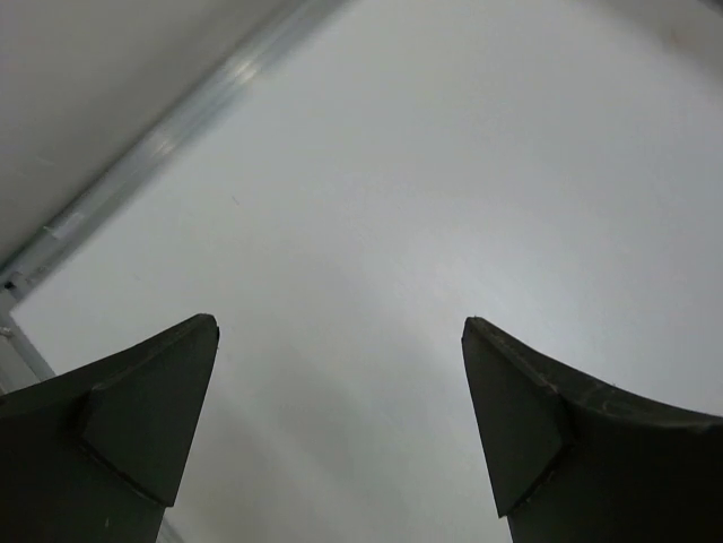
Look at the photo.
camera depth of the point at (546, 449) (centimeters) = 8
excess range of the point at (68, 259) relative to the point at (157, 359) (centimeters) = 35
distance from camera to the point at (477, 382) (centimeters) = 13
camera depth of the point at (221, 105) (centimeters) = 46
lens-to-point at (554, 310) distance (centimeters) = 39
